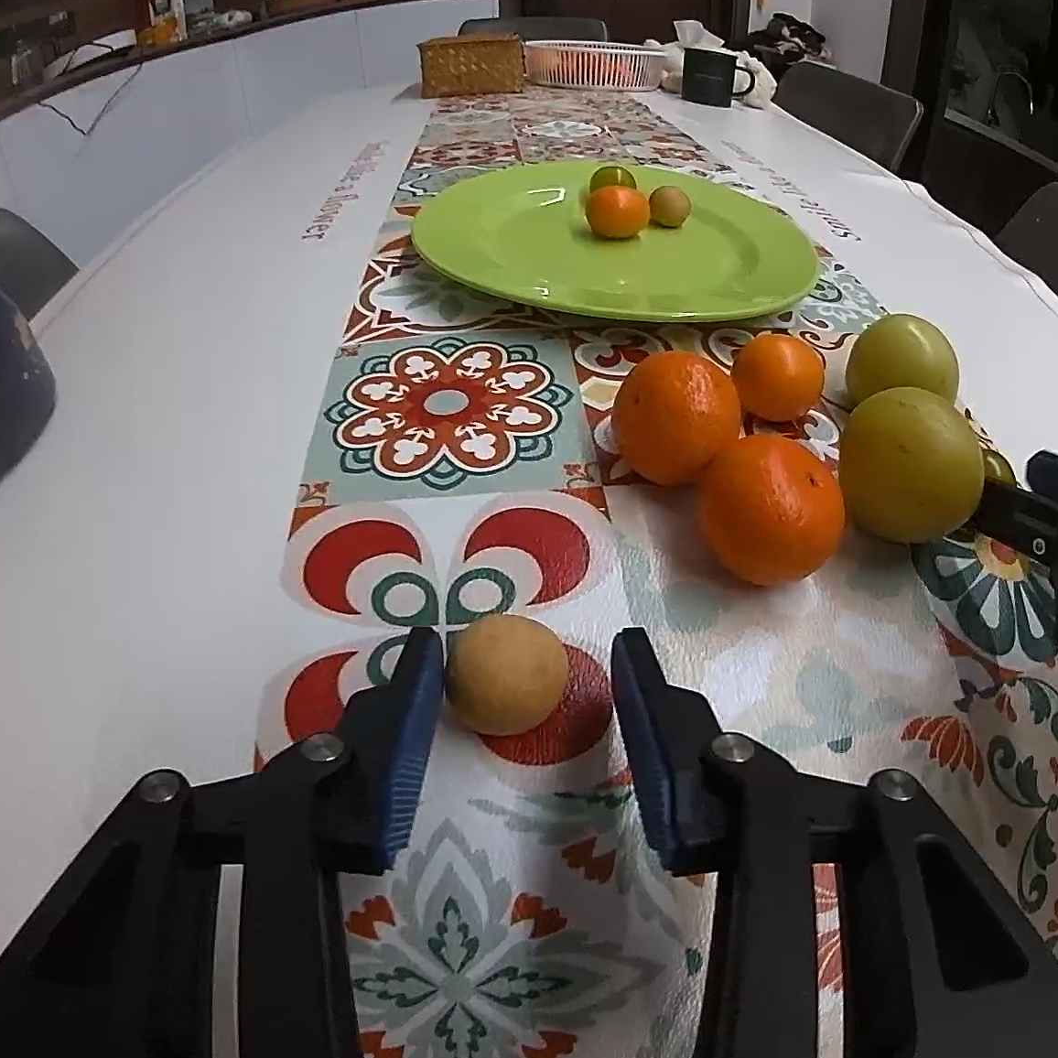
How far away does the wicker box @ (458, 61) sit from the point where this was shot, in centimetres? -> 64.4 cm.
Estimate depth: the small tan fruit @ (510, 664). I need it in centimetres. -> 11.3 cm.
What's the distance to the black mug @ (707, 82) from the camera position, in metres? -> 0.658 m.
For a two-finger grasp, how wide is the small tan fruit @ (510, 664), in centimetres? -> 2.6 cm.
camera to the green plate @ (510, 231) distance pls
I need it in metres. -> 0.290 m.
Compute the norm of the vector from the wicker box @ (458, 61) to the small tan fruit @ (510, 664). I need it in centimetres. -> 87.2 cm.
